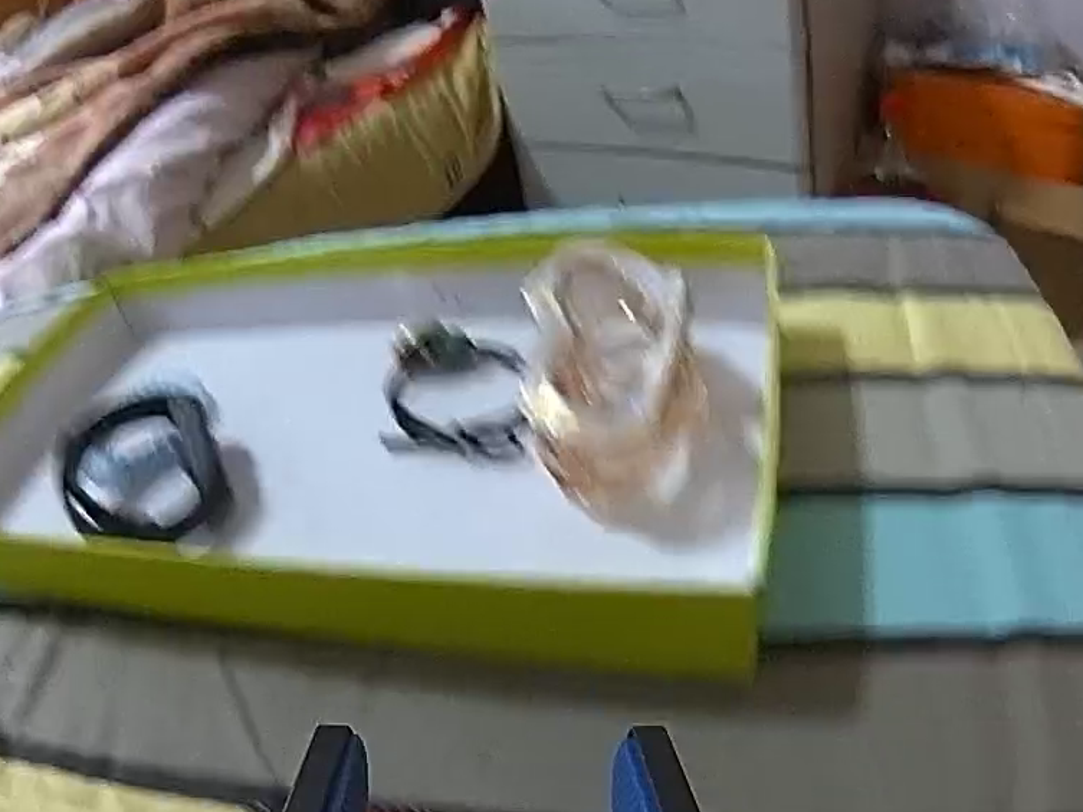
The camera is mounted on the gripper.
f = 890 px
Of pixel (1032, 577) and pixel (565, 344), pixel (565, 344) is higher.
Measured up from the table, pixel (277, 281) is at 19 mm.
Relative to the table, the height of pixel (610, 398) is 31 mm.
